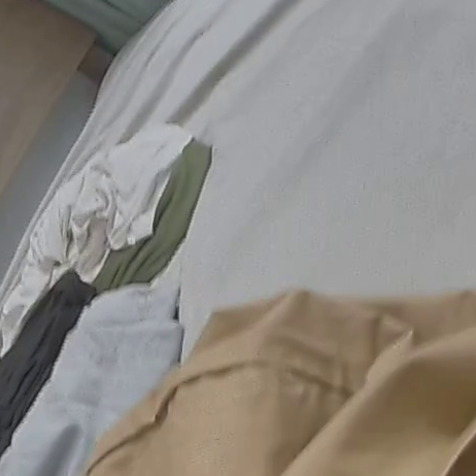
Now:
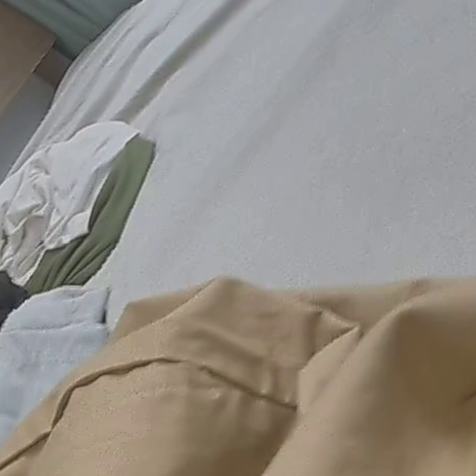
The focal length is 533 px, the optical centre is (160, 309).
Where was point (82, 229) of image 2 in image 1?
[147, 230]
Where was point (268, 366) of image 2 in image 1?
[339, 363]
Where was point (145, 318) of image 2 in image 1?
[233, 326]
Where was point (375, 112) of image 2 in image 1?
[422, 130]
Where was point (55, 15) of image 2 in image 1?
[94, 12]
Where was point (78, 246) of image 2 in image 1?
[144, 247]
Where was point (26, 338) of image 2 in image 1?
[102, 333]
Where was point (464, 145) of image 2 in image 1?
out of view
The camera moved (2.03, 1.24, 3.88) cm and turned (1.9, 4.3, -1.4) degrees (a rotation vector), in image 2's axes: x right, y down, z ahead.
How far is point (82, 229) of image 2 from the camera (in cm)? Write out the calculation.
Same point in image 1: (147, 230)
Lens distortion: small
Corrected for the turn = (147, 230) rotated by (-1.9, -4.3, 1.4) degrees = (109, 247)
Disparity in x = 109 - 82 = 27 px
Pixels from centre = 109 - 160 = -51 px
Depth = (focal length * move right - pixels from centre * move ahead) / disparity = (533 * 2.03 - (-51) * 3.88) / 27 = (1081.99 - (-197.88)) / 27 = 1279.87 / 27 = 47.4 cm
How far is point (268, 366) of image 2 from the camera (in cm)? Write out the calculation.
Same point in image 1: (339, 363)
Lens distortion: too large to triangulate
Depth ≈ 16.7 cm
